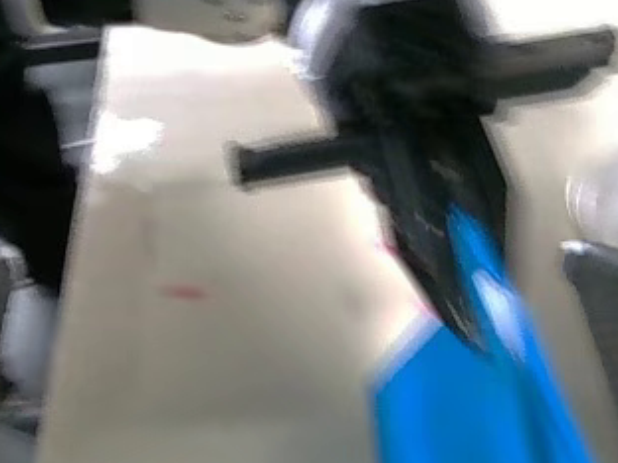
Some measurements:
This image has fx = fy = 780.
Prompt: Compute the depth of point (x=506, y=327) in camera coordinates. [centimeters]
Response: approx. 16.7 cm

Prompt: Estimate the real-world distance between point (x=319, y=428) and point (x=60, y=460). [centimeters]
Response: approx. 8.4 cm

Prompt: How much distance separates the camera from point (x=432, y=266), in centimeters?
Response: approx. 20.3 cm

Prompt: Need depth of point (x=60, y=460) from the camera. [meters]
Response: approx. 0.242 m

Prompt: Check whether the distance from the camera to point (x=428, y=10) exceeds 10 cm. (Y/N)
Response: Y

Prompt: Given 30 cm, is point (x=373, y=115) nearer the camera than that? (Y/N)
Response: Y

